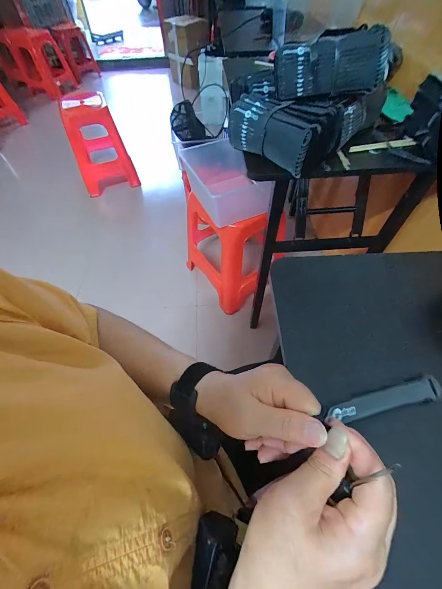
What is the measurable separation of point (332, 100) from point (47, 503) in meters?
0.719

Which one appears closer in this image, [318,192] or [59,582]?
[59,582]

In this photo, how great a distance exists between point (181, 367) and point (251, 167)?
19.70 inches

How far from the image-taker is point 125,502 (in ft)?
0.607

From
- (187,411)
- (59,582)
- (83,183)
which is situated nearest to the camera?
(59,582)

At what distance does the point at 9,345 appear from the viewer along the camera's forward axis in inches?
7.22

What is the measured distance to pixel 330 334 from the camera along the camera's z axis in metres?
0.549

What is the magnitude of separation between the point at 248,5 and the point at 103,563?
77.01 inches

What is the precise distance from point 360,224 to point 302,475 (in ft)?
2.309

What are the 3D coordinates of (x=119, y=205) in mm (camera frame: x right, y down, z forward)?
(-697, -610, 1757)

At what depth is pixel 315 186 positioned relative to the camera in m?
1.253

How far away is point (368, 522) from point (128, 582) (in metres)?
0.155

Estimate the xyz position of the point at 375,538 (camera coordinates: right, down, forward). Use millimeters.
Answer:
(92, 146, 153)

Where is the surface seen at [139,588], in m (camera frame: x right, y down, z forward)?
(-0.052, 0.188, 0.163)

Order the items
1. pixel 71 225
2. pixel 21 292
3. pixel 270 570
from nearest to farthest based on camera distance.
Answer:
pixel 270 570 < pixel 21 292 < pixel 71 225

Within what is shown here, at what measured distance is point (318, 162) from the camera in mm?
557

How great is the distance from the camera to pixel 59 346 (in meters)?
0.218

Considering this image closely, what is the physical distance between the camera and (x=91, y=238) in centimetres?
194.1

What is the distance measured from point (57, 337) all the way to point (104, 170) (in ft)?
5.451

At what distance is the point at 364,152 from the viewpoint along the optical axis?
568mm

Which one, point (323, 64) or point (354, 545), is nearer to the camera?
point (354, 545)

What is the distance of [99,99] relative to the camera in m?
1.334

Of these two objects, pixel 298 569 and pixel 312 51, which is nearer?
pixel 298 569
